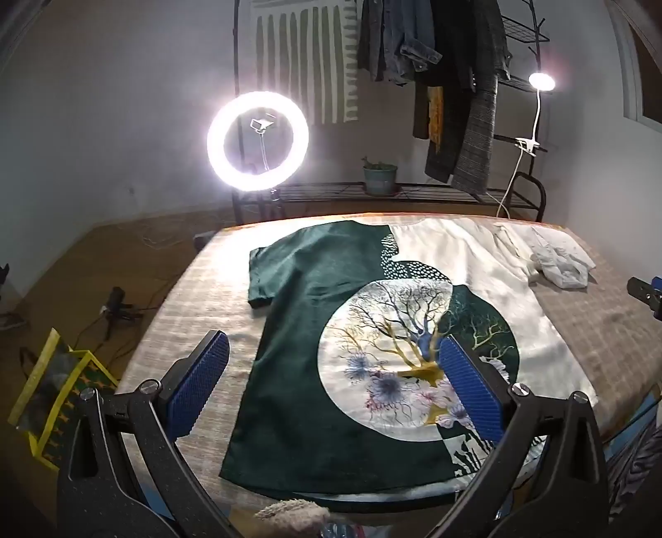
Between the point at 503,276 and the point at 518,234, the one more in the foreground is the point at 503,276.
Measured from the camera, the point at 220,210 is 1.532 m away.
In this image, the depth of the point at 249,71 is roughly 0.797 m.
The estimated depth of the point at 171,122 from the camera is 1.185 m.
